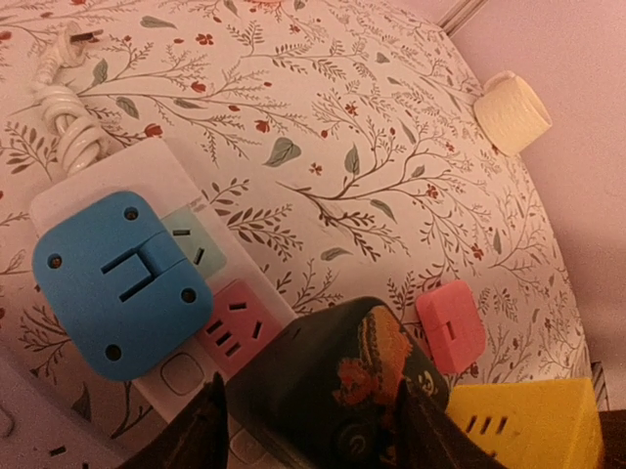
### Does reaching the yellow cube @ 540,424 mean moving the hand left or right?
right

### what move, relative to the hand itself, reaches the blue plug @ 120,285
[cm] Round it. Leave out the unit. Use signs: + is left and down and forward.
+7, -2, +3

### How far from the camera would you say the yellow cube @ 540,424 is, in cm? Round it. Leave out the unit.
8

